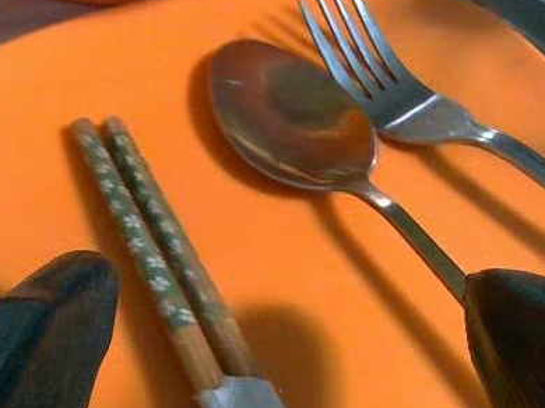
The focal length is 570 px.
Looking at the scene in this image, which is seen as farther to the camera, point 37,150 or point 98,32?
point 98,32

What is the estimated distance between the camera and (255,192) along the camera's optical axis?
0.147m

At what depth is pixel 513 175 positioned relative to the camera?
6.24 inches

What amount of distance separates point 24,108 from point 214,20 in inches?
2.66

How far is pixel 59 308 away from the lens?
74mm

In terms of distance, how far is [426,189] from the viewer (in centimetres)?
15.4

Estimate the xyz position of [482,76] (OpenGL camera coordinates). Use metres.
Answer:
(0.064, 0.039, -0.181)

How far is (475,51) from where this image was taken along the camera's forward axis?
186mm

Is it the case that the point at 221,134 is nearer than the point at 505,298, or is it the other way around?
the point at 505,298

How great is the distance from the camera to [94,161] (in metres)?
0.138

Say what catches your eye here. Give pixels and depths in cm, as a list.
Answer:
- chopsticks (194,327): 11.2 cm

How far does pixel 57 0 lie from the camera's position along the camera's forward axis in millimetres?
190

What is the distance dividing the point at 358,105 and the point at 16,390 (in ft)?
0.418

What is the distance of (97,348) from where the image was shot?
89 millimetres

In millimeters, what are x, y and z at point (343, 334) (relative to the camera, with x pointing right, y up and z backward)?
(15, -29, -124)

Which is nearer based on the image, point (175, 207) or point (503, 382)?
point (503, 382)

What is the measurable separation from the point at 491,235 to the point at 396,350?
0.044 metres
